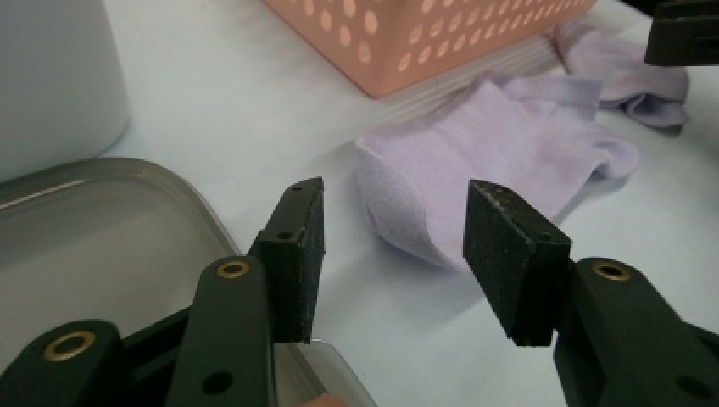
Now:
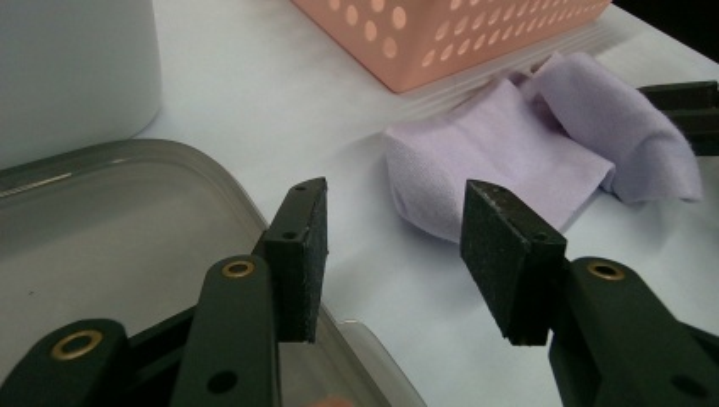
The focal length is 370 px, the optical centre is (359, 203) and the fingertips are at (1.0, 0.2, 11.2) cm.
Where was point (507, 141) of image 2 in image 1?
[488, 143]
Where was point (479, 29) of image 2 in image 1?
[457, 29]
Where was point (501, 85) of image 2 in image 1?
[482, 86]
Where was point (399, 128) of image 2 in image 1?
[374, 134]
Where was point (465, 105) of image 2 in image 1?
[444, 108]
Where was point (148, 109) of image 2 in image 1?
[113, 126]
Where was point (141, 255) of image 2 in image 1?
[102, 277]
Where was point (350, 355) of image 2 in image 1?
[311, 377]
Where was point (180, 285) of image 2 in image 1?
[142, 307]
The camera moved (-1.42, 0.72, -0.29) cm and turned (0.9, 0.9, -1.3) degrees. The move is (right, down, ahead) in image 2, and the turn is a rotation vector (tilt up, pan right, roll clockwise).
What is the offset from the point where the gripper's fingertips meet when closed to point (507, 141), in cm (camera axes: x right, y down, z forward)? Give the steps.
Match in image 1: (488, 143)
Lens distortion: small
With the camera's turn undone = (488, 143) rotated by (-0.9, -0.9, 1.3) degrees = (482, 152)
Disparity in x = 482 - 507 = -25 px
Pixels from centre = 482 - 359 = 123 px
Depth = (focal length · move right - pixels from centre · move ahead) / disparity = (370 · (-1.42) - 123 · (-0.29)) / (-25) = (-525.4 - (-35.67)) / (-25) = -489.73 / (-25) = 19.6 cm
Right of the camera = (x - centre x) · depth / focal length = (507 - 359) · 19.6 / 370 = 7.8 cm
Down from the camera = (y - centre y) · depth / focal length = (141 - 203) · 19.6 / 370 = -3.3 cm
Offset = (right, down, depth) - fingertips = (7.8, -3.3, 19.6) - (1.0, 0.2, 11.2) = (6.8, -3.5, 8.4) cm
Would the fingertips close on that exact spot? no
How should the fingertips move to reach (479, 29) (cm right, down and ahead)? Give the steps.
Match in image 1: (457, 29)
Lens distortion: small
With the camera's turn undone = (457, 29) rotated by (-0.9, -0.9, 1.3) degrees = (454, 39)
Disparity in x = 454 - 479 = -25 px
Pixels from centre = 454 - 359 = 95 px
Depth = (focal length · move right - pixels from centre · move ahead) / disparity = (370 · (-1.42) - 95 · (-0.29)) / (-25) = (-525.4 - (-27.55)) / (-25) = -497.85 / (-25) = 19.9 cm
Right of the camera = (x - centre x) · depth / focal length = (479 - 359) · 19.9 / 370 = 6.5 cm
Down from the camera = (y - centre y) · depth / focal length = (29 - 203) · 19.9 / 370 = -9.4 cm
Offset = (right, down, depth) - fingertips = (6.5, -9.4, 19.9) - (1.0, 0.2, 11.2) = (5.5, -9.6, 8.7) cm
Would the fingertips close on that exact spot? no
